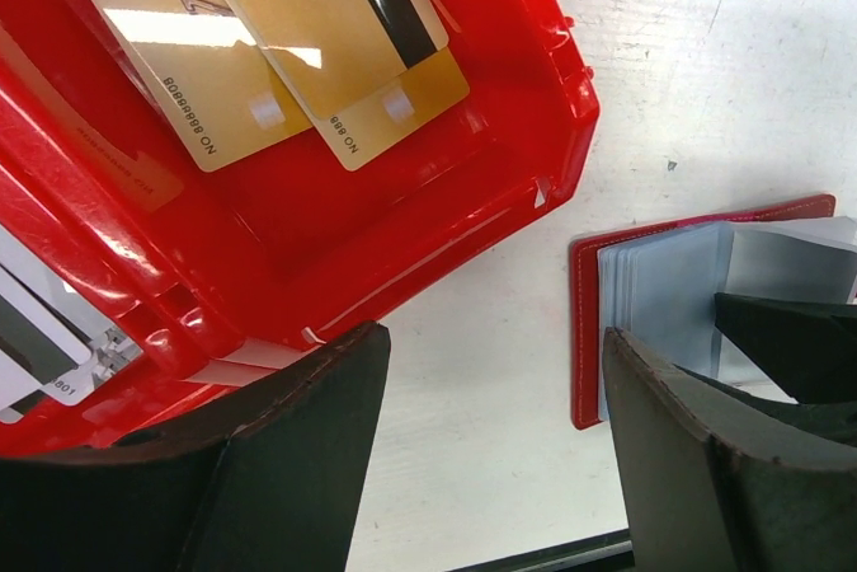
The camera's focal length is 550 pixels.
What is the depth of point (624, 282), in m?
0.26
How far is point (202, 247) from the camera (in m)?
0.15
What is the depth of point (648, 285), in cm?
26.3
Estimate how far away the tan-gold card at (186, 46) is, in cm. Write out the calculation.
Real span ≈ 3.3 cm
Edge pixels: (142, 76), (234, 15)
Apparent span = sqrt((234 - 142)^2 + (76 - 15)^2) = 110 px
Distance = focal length * real span / apparent span = 550 * 3.3 / 110 = 16.5 cm
